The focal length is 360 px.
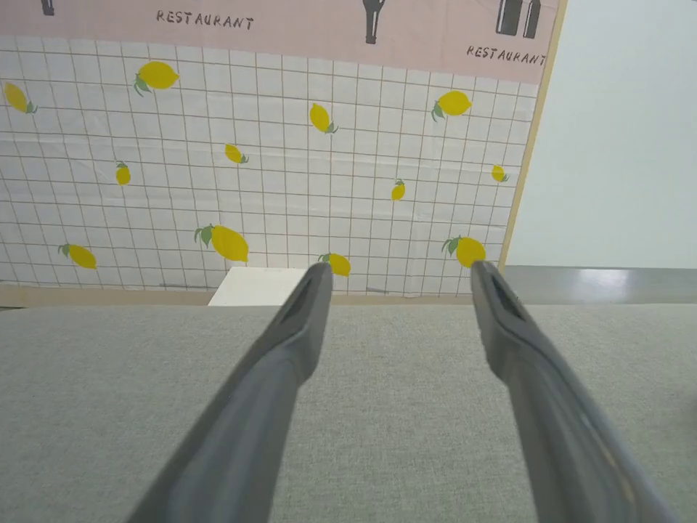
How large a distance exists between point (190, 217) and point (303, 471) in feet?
2.468

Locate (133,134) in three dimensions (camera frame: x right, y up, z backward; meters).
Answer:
(-0.444, 0.264, -0.768)

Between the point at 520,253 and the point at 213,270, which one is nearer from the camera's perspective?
the point at 213,270

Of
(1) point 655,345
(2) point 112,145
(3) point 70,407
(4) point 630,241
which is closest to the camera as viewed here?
(3) point 70,407

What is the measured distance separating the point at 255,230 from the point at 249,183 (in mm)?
114

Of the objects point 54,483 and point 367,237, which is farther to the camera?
point 367,237

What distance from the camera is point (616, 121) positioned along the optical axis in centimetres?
92.3

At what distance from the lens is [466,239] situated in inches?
34.83

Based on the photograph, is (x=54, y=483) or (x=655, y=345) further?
(x=655, y=345)

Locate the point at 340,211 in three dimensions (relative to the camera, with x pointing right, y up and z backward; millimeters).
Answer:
(-18, 121, -850)

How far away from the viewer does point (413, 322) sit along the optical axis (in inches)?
14.38

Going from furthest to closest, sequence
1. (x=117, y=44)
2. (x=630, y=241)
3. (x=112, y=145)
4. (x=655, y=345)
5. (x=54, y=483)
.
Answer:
1. (x=630, y=241)
2. (x=112, y=145)
3. (x=117, y=44)
4. (x=655, y=345)
5. (x=54, y=483)

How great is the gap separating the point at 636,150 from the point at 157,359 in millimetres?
1278

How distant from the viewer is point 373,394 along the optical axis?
0.275 m

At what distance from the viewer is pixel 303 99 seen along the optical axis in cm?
73.9

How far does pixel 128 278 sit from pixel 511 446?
0.956 metres

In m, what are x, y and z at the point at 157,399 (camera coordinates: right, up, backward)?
(-0.137, -0.099, -0.273)

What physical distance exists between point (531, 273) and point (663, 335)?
0.854m

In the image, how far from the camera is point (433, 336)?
34.3 cm

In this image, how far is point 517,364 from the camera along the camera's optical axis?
3.50 inches

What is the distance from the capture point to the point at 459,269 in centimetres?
92.4

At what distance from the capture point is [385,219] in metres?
0.861

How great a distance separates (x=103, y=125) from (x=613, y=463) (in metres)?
0.943
